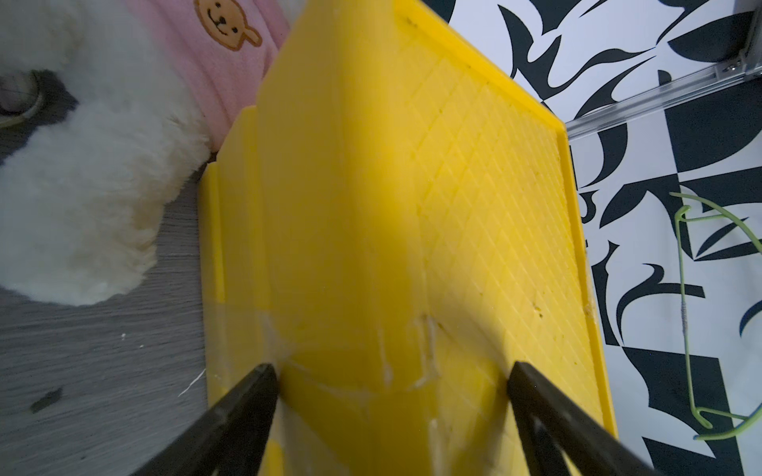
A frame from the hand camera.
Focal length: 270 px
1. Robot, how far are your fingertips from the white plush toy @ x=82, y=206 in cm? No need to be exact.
That's about 17 cm.
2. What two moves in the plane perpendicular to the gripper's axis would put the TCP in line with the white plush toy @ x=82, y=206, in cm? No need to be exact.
Move the gripper 15 cm to the left and 4 cm up.
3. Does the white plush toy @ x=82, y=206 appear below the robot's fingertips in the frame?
No.
